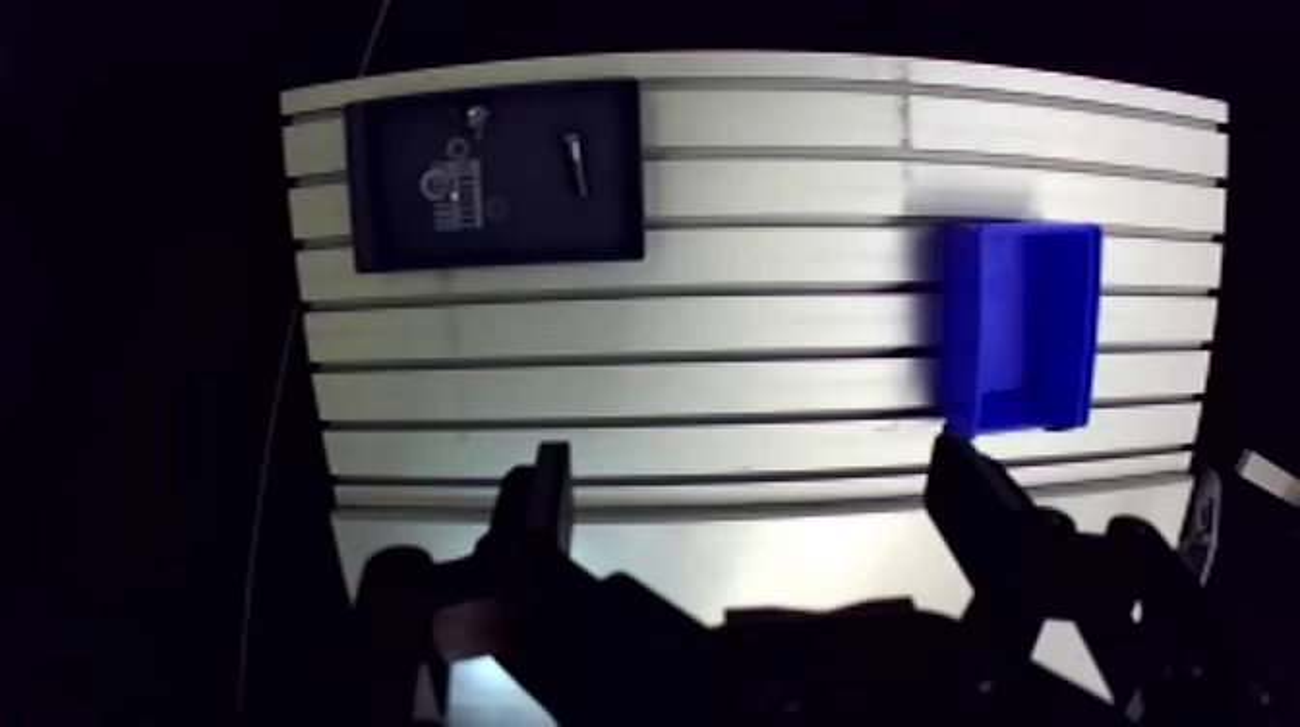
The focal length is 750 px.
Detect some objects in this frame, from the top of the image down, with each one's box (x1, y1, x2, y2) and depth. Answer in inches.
black tray: [344, 79, 644, 273], 20.1 in
metal bolt: [563, 133, 588, 197], 19.3 in
metal ring: [420, 166, 455, 203], 20.2 in
blue plastic bin: [938, 222, 1103, 437], 20.6 in

